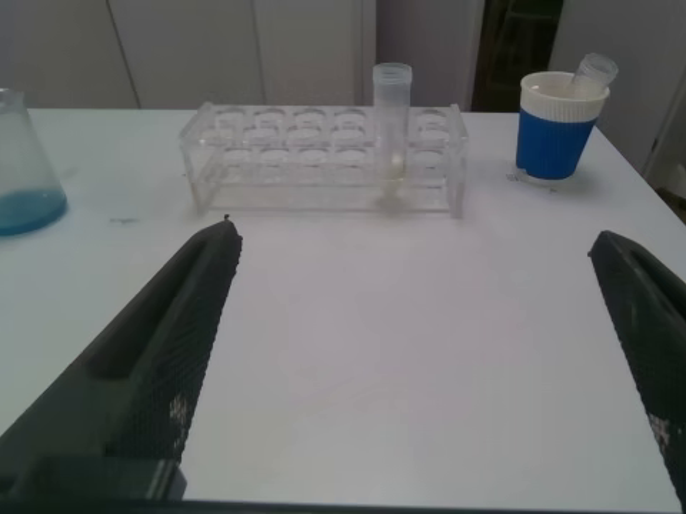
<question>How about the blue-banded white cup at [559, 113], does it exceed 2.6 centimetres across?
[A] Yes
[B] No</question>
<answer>[A]</answer>
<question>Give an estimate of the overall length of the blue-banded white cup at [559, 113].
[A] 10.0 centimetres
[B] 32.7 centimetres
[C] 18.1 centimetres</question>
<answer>[A]</answer>
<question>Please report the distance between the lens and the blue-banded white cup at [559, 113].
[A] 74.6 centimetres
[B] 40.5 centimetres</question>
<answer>[B]</answer>
